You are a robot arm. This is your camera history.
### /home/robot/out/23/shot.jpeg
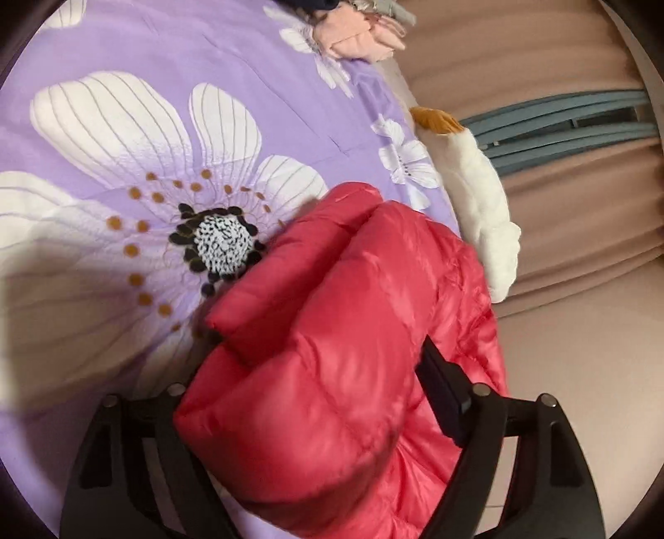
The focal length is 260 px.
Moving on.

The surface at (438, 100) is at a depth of 99.8 cm.
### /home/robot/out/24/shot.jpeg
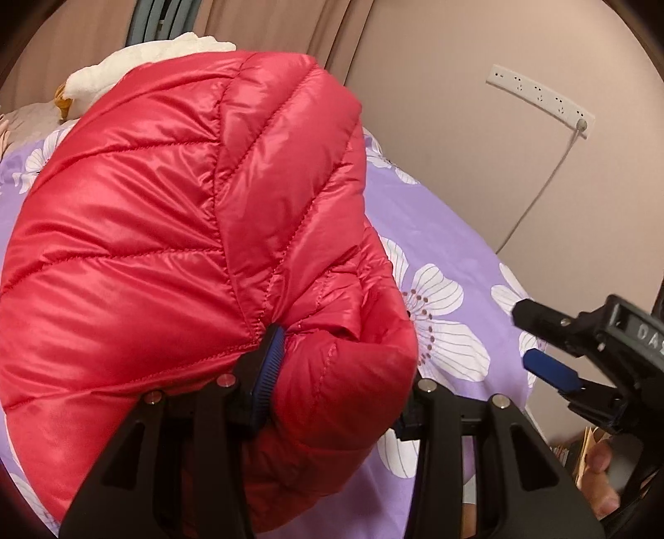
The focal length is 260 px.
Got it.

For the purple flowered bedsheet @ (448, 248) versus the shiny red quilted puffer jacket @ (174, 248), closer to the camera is the shiny red quilted puffer jacket.
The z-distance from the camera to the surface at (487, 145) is 65.3 cm.
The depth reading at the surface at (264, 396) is 7.4 cm.
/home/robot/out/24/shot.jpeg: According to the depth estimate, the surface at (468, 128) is 69.3 cm from the camera.
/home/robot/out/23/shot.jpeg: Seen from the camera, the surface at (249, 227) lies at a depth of 12.9 cm.
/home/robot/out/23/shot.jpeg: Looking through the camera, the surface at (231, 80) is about 14.0 cm away.
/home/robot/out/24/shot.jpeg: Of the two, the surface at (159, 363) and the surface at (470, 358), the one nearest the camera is the surface at (159, 363).
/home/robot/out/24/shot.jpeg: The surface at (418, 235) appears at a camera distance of 35.8 cm.
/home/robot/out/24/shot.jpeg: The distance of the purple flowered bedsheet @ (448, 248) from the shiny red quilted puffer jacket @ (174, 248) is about 36.1 cm.
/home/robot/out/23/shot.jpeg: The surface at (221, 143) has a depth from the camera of 12.4 cm.
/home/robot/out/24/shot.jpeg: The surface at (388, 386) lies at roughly 6.5 cm from the camera.
